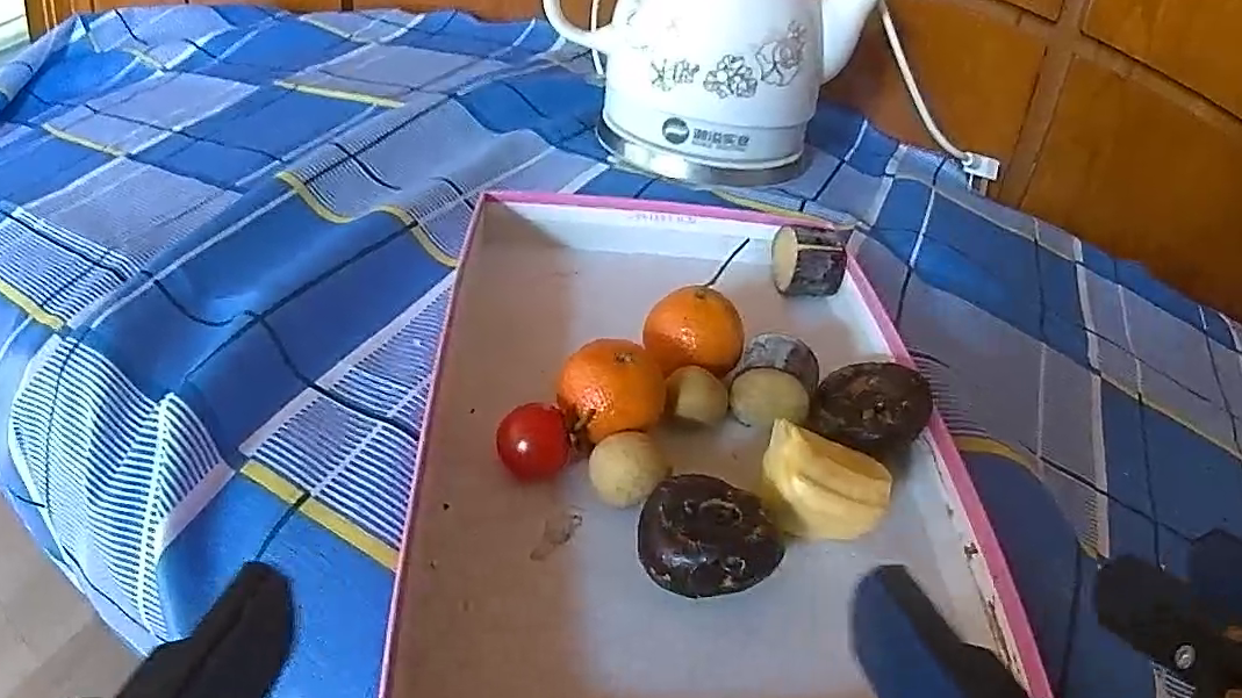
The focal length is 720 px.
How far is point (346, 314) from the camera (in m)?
0.304
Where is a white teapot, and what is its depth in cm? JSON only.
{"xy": [710, 72], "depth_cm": 40.3}
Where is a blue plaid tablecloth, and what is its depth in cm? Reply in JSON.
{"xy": [172, 273], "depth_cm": 30.9}
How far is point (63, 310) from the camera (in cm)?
29.7
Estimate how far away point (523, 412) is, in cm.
23.9
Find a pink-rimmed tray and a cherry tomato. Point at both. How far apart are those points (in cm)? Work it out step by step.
Pink-rimmed tray: at (425, 472), depth ≈ 22.2 cm
Cherry tomato: at (532, 441), depth ≈ 23.4 cm
Offset in the image plane ≈ 3.5 cm
Depth offset = 23.4 − 22.2 = 1.2 cm
Straight-line distance = √(offset in the image plane² + depth offset²) = √(3.5² + 1.2²) = 3.7 cm
